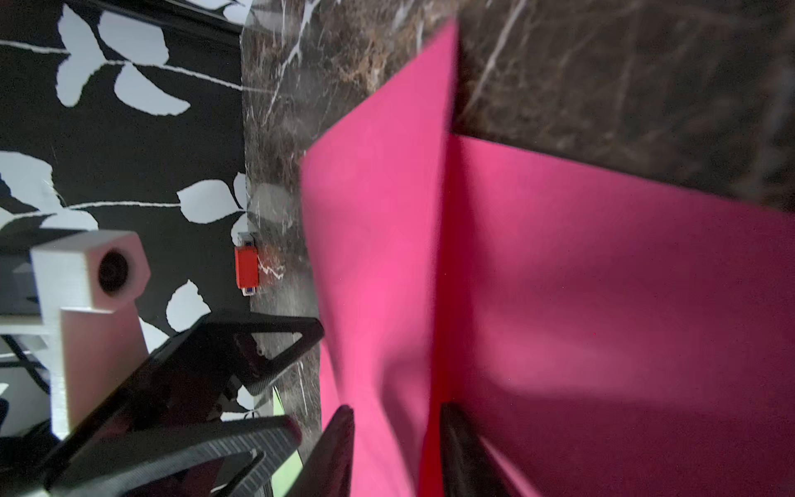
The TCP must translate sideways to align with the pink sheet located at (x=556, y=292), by 36 millimeters to the right.
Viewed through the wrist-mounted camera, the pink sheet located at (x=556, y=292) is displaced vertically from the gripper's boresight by 53 millimeters up.
